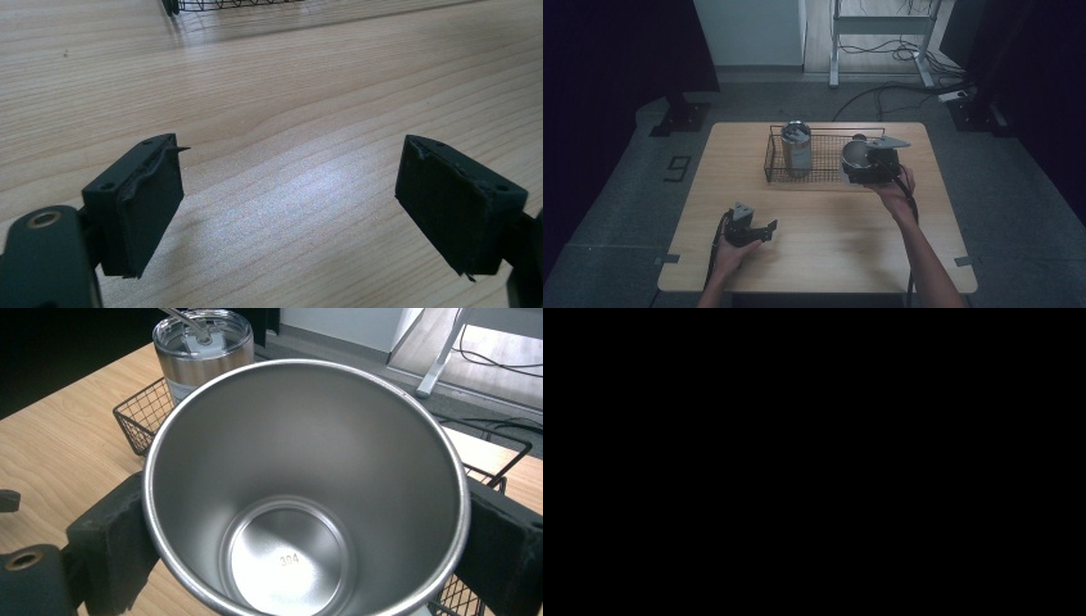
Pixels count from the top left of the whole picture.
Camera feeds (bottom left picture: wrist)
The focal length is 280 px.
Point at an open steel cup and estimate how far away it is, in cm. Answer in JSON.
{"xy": [306, 494], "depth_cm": 12.2}
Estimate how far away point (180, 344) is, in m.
0.236
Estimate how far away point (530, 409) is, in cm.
142.0
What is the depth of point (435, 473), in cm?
7.9
